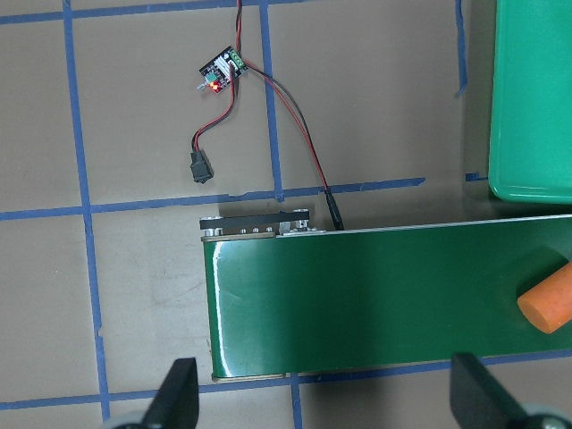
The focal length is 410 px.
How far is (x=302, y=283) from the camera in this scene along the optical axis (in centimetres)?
45.0

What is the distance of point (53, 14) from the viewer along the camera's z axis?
50.6cm

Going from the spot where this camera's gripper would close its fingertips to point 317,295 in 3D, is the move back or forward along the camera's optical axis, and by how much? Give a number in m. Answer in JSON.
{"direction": "forward", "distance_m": 0.291}

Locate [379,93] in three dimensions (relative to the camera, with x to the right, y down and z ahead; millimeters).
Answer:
(113, -152, 521)

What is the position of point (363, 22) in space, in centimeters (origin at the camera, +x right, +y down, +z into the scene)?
(9.2, -23.9, 51.7)

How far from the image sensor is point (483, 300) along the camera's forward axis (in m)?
0.460

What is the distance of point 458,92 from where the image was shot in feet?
1.713

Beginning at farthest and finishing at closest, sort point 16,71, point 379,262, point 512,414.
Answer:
1. point 16,71
2. point 379,262
3. point 512,414

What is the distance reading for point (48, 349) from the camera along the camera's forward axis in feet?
1.712

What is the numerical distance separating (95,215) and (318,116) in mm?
306

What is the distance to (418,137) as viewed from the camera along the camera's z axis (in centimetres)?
52.4

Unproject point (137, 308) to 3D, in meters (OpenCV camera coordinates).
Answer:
(-0.193, 0.120, 0.523)

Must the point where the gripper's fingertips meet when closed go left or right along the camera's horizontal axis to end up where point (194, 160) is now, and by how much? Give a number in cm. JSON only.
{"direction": "left", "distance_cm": 13.0}

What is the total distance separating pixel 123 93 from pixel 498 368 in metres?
0.592

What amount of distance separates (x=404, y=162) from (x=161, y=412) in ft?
1.529

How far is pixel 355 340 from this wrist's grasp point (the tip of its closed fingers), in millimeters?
310

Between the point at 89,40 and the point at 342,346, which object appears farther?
the point at 89,40

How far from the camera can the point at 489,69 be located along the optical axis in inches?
20.53

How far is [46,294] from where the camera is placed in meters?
0.519

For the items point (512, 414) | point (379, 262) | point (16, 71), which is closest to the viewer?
point (512, 414)

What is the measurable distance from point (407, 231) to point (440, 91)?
19.7cm

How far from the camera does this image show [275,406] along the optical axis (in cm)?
53.1

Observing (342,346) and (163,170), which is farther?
(163,170)

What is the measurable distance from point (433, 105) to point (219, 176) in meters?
0.285

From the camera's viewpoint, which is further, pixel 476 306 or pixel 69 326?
pixel 69 326

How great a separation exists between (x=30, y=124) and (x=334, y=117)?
0.378 metres

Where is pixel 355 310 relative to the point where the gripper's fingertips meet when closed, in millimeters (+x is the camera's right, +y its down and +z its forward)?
(60, 48, 293)
